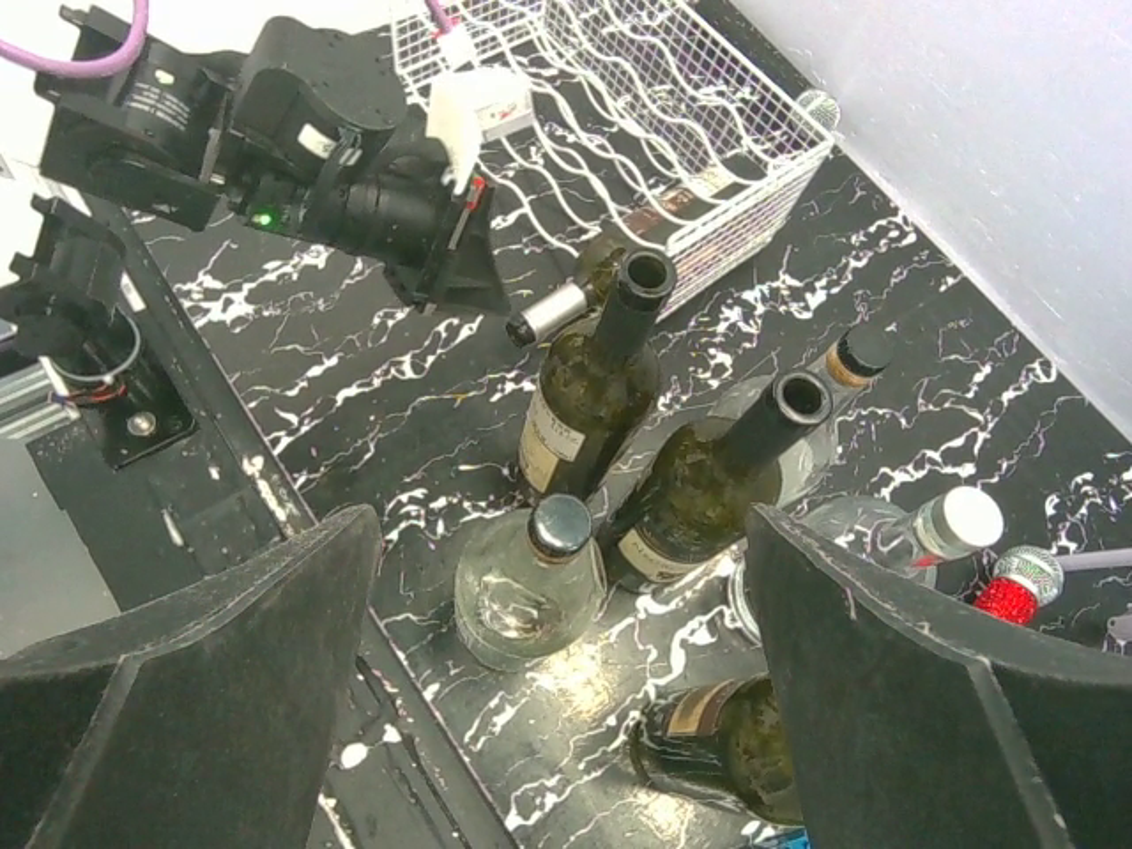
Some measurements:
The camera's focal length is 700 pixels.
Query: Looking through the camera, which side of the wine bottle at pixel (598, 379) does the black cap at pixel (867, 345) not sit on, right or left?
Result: left
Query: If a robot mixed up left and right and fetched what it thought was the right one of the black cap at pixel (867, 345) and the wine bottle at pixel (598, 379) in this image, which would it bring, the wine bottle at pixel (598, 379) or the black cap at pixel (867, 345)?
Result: the wine bottle
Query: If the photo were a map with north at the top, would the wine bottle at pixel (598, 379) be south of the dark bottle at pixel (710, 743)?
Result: no
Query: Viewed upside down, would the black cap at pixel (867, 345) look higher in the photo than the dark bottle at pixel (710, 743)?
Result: no
